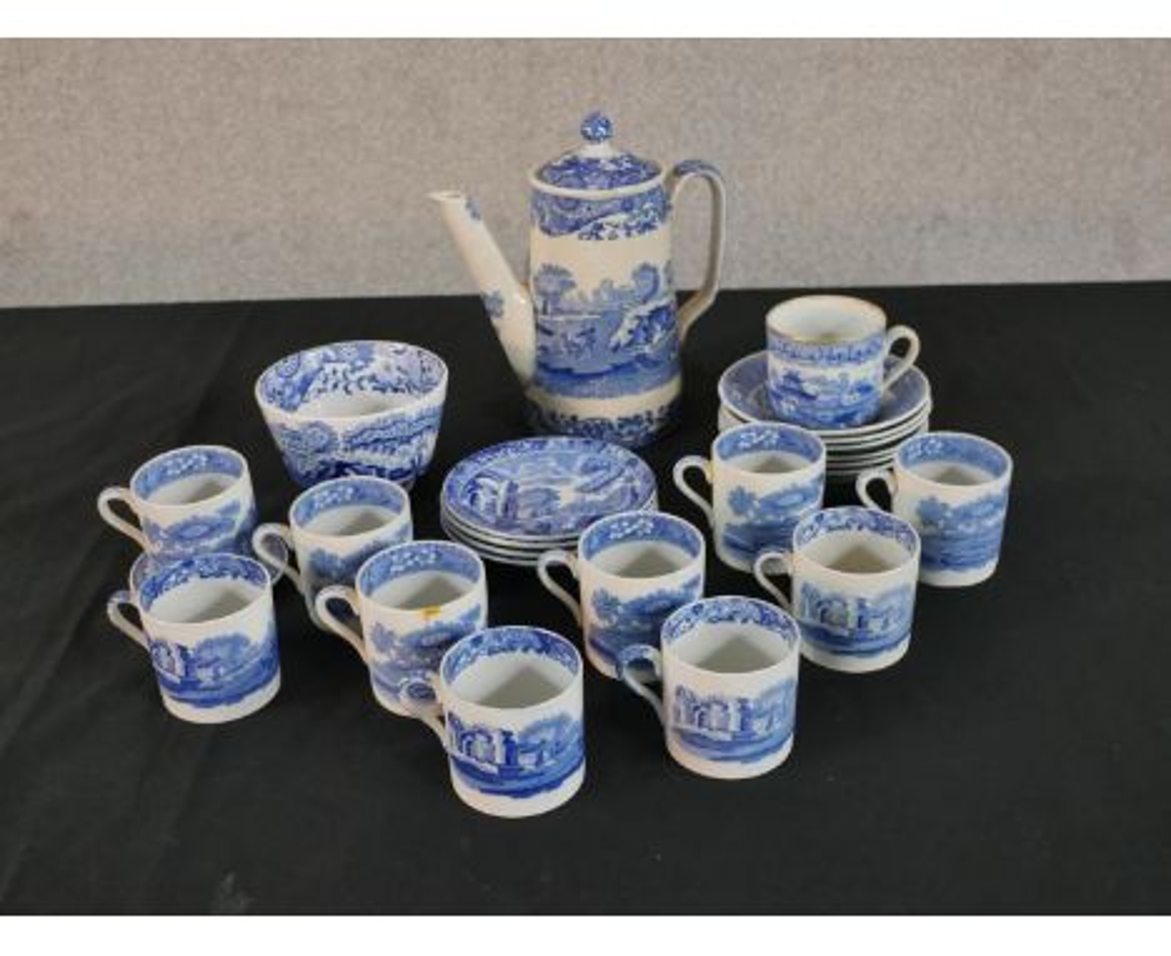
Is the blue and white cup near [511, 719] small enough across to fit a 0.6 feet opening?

yep

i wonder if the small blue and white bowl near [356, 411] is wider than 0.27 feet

yep

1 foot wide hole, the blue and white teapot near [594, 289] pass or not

yep

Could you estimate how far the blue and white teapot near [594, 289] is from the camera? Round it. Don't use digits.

four feet

